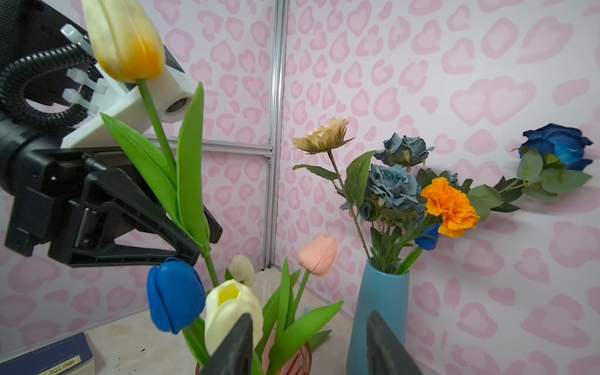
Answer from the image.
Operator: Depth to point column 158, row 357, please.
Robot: 45.1 cm
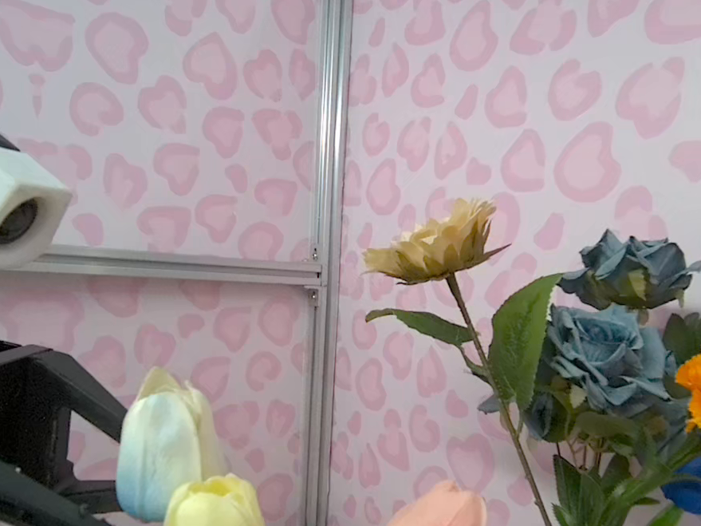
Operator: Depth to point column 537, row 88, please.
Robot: 60.3 cm
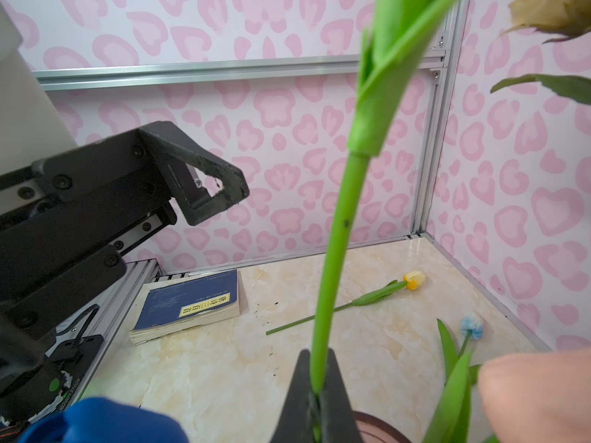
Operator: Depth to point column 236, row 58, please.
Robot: 50.1 cm
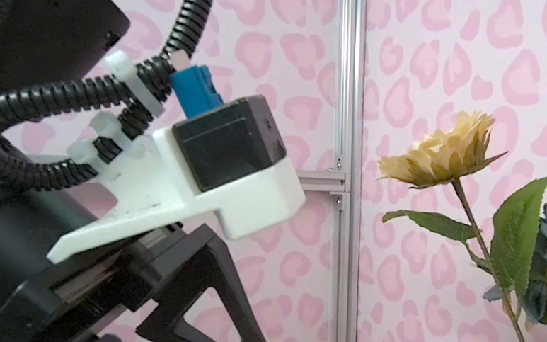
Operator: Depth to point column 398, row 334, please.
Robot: 72.6 cm
